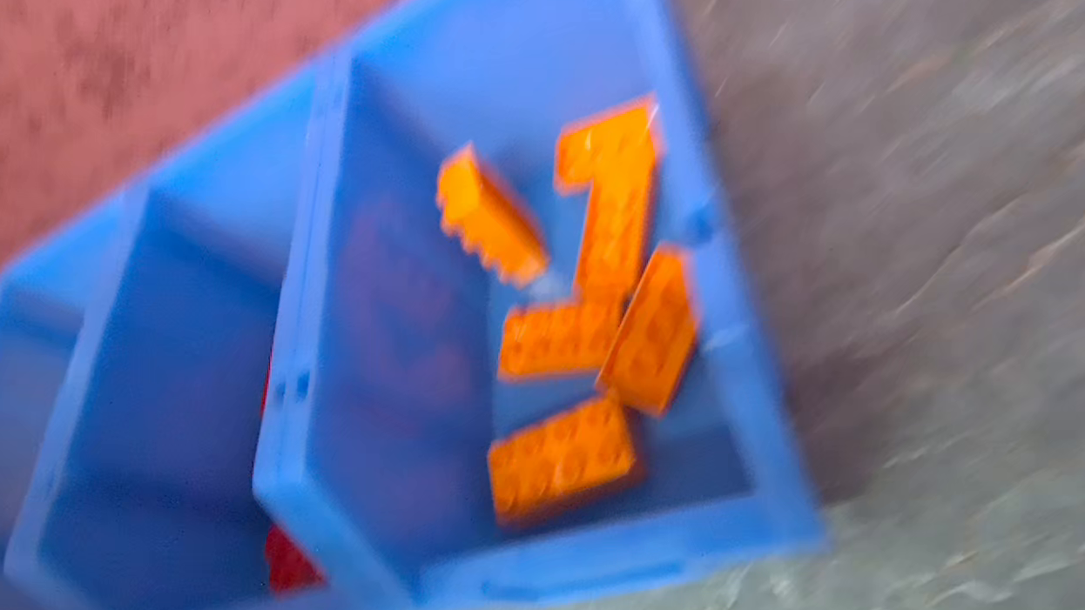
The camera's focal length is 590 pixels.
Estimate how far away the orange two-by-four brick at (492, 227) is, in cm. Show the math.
Real span ~ 6.9 cm
Edges: (441, 169), (536, 277)
Span in the image = sqrt((536 - 441)**2 + (277 - 169)**2) = 144 px
Distance from the camera = focal length * real span / span in the image = 590 * 6.9 / 144 = 28.3 cm
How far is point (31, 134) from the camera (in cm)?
50.3
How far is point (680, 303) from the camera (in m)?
0.255
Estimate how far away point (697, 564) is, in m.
0.179
